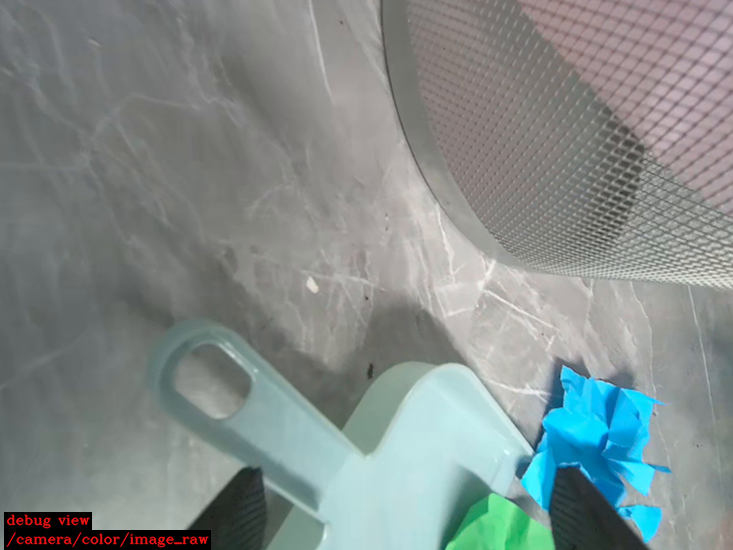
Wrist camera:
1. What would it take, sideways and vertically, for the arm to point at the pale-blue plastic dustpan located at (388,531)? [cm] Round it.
left by 1 centimetre / down by 9 centimetres
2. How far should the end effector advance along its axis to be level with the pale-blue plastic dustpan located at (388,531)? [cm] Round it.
5 centimetres
